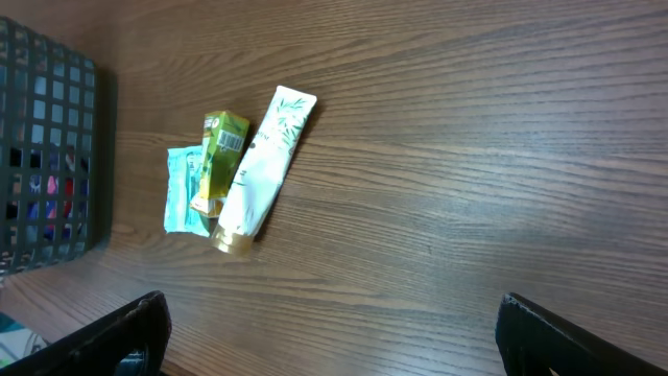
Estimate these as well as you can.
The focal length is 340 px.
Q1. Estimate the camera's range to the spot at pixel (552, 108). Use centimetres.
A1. 30.5

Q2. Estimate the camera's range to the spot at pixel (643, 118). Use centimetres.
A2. 27.5

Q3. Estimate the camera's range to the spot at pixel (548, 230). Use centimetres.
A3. 30.0

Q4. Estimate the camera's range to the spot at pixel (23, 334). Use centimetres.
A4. 74.8

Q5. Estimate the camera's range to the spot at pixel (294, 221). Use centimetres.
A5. 42.2

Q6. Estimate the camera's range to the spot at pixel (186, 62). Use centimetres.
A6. 53.4

